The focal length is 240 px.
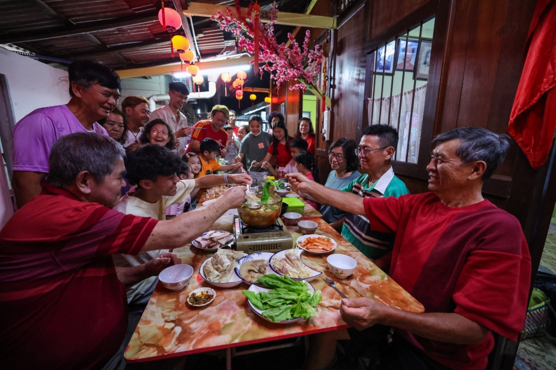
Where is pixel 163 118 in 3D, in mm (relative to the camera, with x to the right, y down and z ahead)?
(-2128, -1231, 4395)

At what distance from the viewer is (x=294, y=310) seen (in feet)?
3.83

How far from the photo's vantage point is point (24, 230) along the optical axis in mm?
1112

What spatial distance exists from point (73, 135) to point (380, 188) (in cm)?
234

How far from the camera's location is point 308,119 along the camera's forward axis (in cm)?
628

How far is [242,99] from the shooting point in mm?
20328

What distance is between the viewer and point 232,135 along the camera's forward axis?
8.02 metres

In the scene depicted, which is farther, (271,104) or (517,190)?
(271,104)

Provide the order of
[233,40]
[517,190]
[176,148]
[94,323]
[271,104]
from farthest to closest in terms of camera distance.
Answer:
1. [271,104]
2. [233,40]
3. [176,148]
4. [517,190]
5. [94,323]

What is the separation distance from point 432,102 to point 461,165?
1.49 meters

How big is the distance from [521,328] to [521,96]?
1520 mm

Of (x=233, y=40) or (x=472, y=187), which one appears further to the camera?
(x=233, y=40)

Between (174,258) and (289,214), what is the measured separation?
118 centimetres

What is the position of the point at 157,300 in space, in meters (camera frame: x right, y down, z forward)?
(-0.66, 0.63, 1.30)

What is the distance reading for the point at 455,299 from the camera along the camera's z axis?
1.29 m

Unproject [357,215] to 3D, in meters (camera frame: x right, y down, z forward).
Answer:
(0.80, 0.31, 2.41)

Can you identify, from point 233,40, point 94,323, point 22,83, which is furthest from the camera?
point 233,40

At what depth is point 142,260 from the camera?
2.04m

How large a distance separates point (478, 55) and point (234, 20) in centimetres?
391

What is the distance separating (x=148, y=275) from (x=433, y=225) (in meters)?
2.07

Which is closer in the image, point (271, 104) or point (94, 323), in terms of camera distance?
point (94, 323)

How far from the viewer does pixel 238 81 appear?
1063cm

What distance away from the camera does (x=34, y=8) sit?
3.98 m
